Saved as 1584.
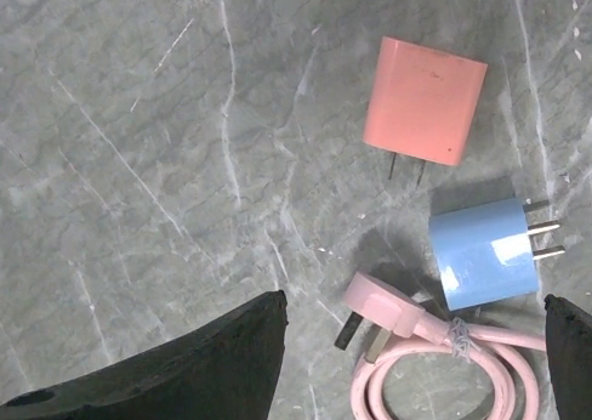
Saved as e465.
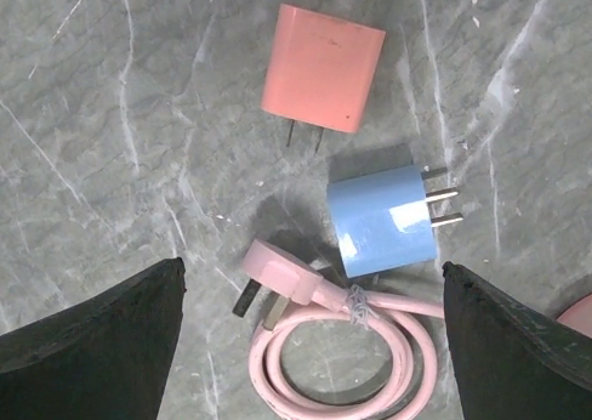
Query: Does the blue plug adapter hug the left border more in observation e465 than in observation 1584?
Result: yes
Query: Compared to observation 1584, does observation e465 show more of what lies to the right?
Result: yes
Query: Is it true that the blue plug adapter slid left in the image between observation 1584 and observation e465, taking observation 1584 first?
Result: yes
